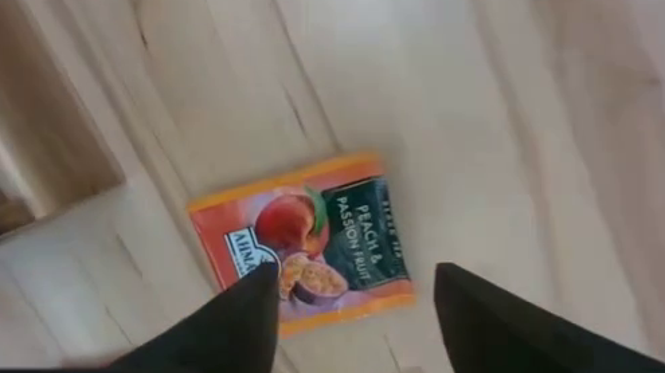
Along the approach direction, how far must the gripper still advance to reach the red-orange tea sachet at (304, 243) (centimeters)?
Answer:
5.4 cm
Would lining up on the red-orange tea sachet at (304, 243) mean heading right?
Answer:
no
